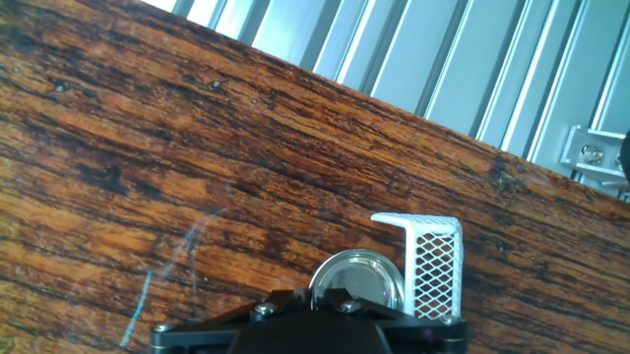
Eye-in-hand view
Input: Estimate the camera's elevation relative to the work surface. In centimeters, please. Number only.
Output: 27.1
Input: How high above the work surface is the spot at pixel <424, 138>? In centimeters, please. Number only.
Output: 0.0
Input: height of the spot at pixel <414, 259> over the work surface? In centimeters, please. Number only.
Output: 6.8
